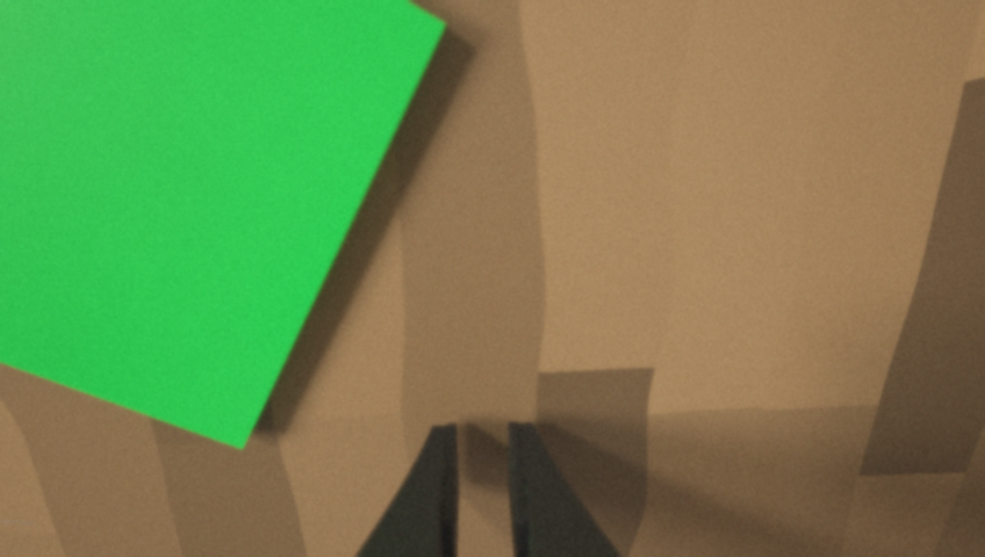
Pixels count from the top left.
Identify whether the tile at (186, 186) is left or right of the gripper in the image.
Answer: Left.
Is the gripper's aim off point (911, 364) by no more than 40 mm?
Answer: No.
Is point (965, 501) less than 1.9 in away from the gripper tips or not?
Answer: No.
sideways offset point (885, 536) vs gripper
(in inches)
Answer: Right 3.2 in.
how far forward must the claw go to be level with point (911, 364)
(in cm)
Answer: 0.6 cm.
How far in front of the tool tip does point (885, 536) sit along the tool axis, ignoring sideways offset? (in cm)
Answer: 0.7 cm.
